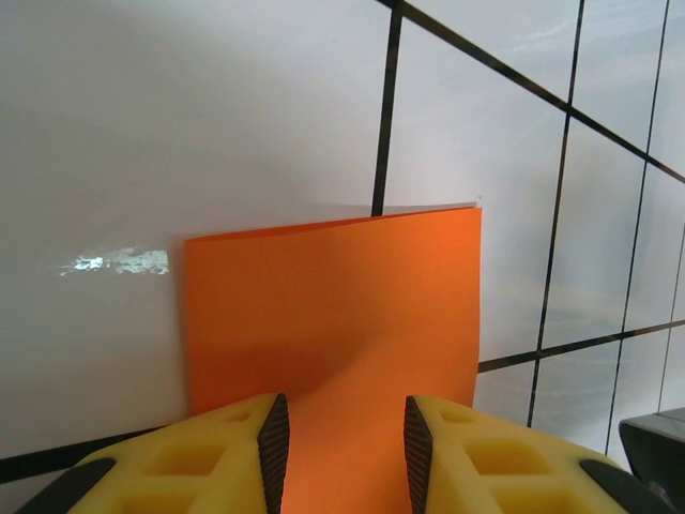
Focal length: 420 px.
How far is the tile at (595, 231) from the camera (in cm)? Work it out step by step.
Real size ~ 9.5 cm
Edges: (582, 339), (607, 139)
Size in pixels = sqrt((607 - 582)**2 + (339 - 139)**2) = 202 px
Distance from the camera = focal length * real size / size in pixels = 420 * 9.5 / 202 = 19.8 cm
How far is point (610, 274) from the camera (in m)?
0.216
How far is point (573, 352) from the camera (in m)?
0.196
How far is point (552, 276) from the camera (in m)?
0.174
